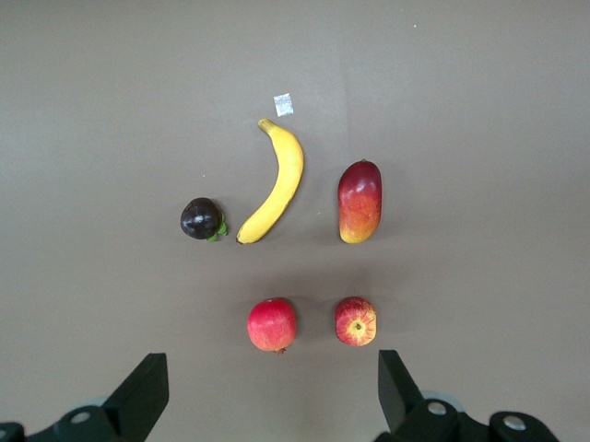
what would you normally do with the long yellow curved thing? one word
eating
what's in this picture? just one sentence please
a banana, a mango, an apple, a pomegranate and a dark purple round fruit with green leaves sit on a plain grey surface, with a small whitish scrap above them and two black gripper fingers at the bottom.
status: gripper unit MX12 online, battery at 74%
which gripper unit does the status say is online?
unit MX12
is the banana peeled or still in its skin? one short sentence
it's still in its skin.
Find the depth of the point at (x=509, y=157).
52.8 cm.
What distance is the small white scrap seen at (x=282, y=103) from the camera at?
53.0 cm.
